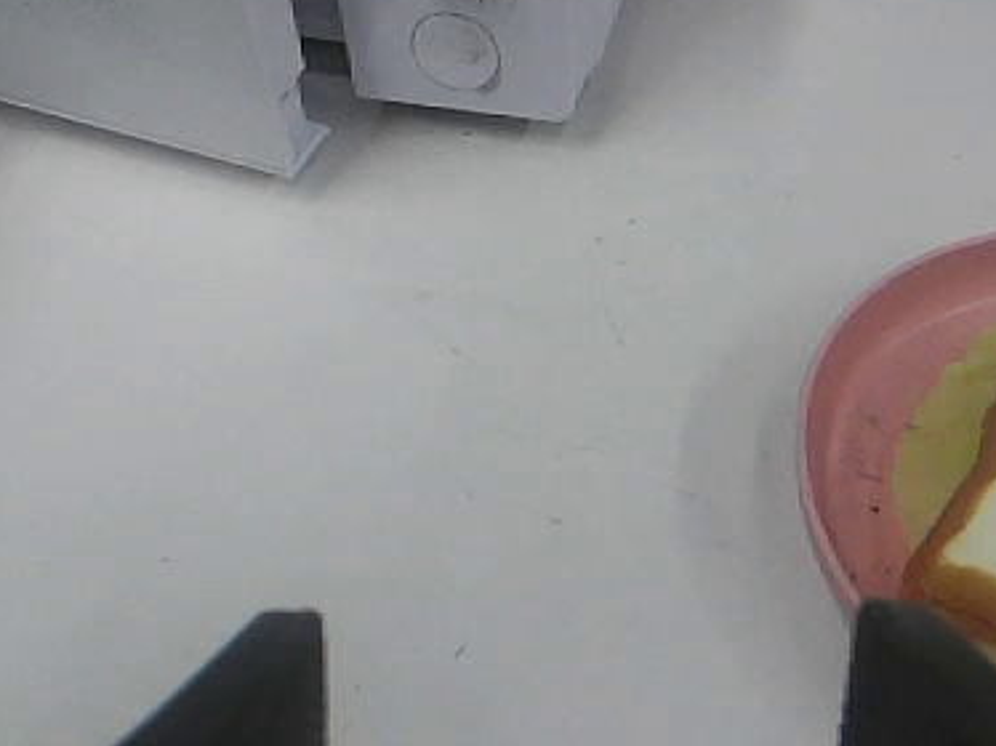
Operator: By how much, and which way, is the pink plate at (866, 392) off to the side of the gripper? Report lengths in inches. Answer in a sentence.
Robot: Relative to the jaws, the side-to-side position of the pink plate at (866, 392) is 4.0 in to the right.
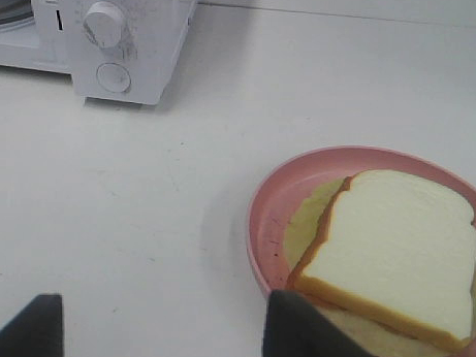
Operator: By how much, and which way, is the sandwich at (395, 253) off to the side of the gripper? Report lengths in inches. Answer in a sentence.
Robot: Relative to the jaws, the side-to-side position of the sandwich at (395, 253) is 6.7 in to the right.
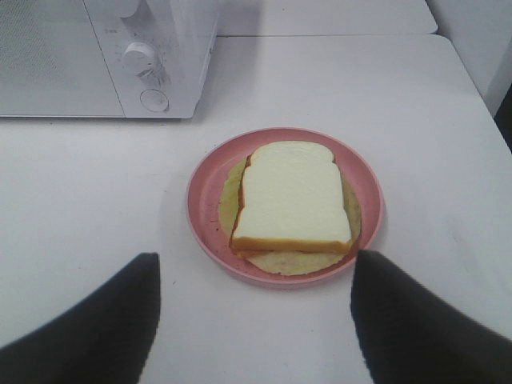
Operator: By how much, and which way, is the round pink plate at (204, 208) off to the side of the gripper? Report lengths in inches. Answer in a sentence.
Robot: Relative to the jaws, the side-to-side position of the round pink plate at (204, 208) is 2.0 in to the left.
